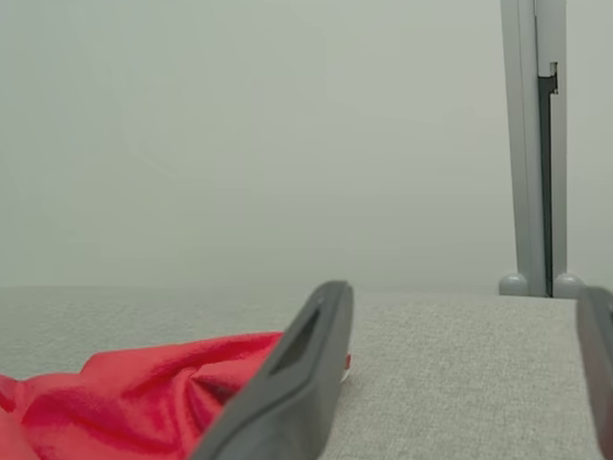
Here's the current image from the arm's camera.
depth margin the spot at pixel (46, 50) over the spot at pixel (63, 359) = 0.44 metres
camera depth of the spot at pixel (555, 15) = 0.56 metres
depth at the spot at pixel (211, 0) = 0.74 metres
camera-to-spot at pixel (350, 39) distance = 0.67 metres
